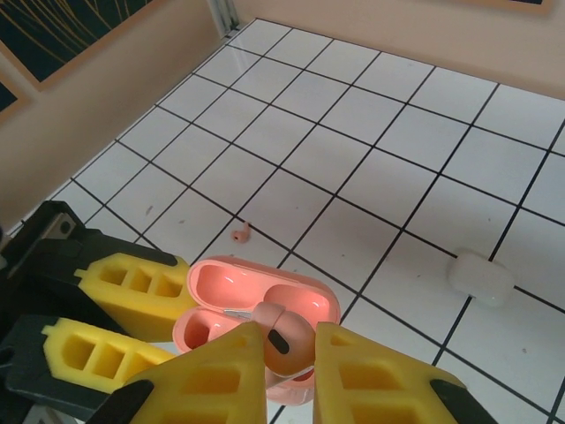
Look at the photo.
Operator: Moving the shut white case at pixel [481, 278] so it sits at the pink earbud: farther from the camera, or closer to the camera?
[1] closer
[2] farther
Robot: 1
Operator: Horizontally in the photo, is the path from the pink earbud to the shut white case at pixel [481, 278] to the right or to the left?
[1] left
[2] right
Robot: 2
